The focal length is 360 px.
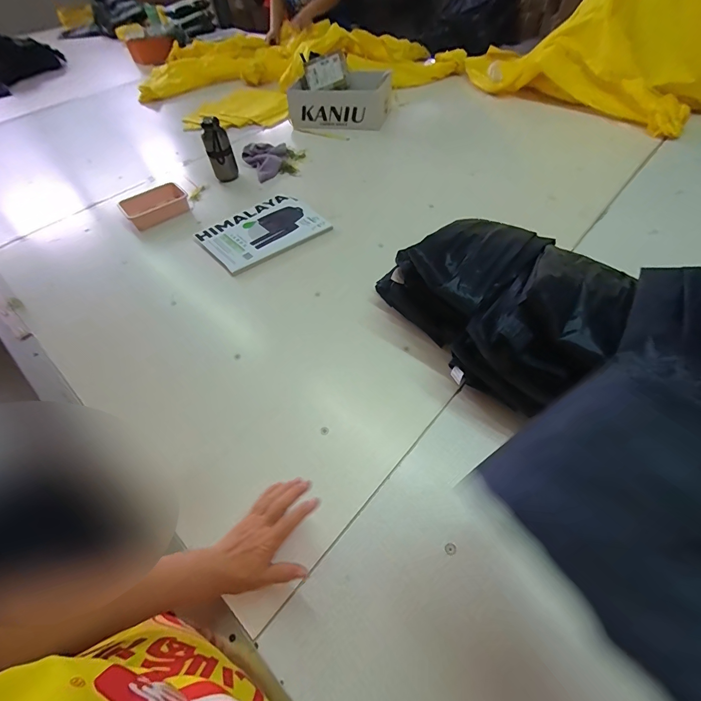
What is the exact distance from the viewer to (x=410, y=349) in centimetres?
68.1

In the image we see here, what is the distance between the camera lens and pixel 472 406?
59.5cm

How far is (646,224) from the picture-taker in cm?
86.4

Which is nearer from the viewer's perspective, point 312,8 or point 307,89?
point 307,89

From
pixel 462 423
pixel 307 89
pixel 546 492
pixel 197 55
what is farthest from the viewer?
pixel 197 55

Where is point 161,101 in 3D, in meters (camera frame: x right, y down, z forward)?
(-0.886, -1.169, 1.669)

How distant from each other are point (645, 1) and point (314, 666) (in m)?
1.86

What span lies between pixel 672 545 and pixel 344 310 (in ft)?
1.98

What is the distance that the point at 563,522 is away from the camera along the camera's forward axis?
263 millimetres

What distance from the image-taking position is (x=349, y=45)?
157.3 cm

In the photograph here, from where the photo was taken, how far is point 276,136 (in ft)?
4.62

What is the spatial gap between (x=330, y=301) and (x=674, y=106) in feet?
4.16

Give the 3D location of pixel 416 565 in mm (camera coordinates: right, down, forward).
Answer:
(86, 280, 464)

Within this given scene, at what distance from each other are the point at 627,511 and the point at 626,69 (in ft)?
5.20

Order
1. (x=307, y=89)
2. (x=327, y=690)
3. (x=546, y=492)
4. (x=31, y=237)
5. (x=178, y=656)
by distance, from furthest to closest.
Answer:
(x=307, y=89) > (x=31, y=237) > (x=327, y=690) > (x=178, y=656) > (x=546, y=492)

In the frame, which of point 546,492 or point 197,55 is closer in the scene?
point 546,492

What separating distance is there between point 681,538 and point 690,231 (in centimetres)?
96.0

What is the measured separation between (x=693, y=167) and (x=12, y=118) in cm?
248.2

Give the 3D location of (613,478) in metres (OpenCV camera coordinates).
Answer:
(0.185, 0.090, 0.250)

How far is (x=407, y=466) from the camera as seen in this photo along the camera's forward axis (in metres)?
0.54

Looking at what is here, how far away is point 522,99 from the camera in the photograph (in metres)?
1.37

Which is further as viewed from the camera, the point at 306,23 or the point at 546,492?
the point at 306,23

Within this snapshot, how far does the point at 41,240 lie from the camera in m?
1.04
